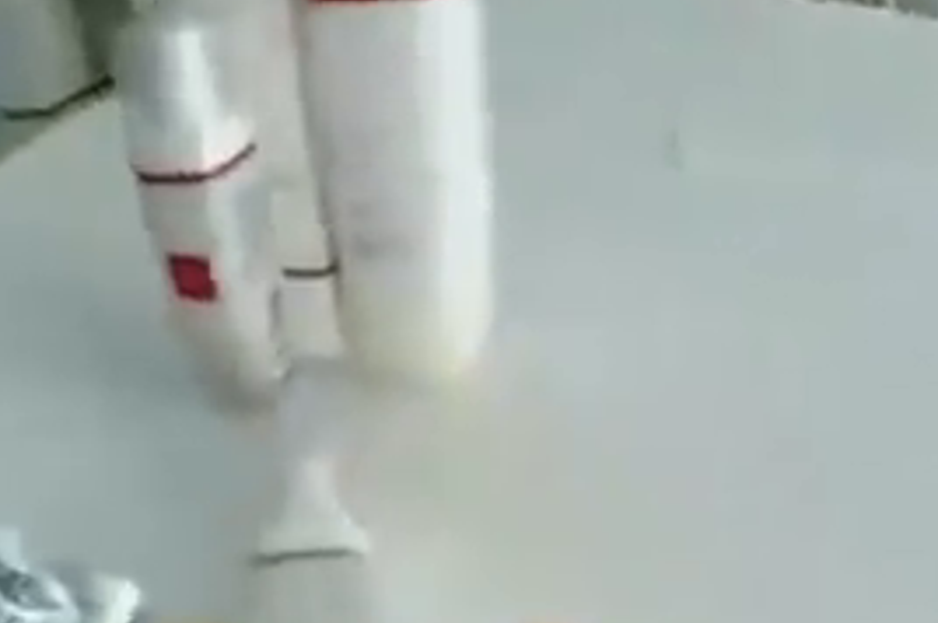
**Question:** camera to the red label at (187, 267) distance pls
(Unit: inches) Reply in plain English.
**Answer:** From the viewpoint of this photo, the red label at (187, 267) is 8in away.

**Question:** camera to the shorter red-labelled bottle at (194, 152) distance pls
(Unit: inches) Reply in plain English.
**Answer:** From the viewpoint of this photo, the shorter red-labelled bottle at (194, 152) is 7in away.

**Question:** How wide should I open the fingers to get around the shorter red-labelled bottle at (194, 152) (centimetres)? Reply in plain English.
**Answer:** The real-world width of the shorter red-labelled bottle at (194, 152) is close to 3cm.

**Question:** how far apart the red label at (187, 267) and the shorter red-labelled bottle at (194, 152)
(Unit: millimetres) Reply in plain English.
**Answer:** A string stretched from the red label at (187, 267) to the shorter red-labelled bottle at (194, 152) would measure 33mm.

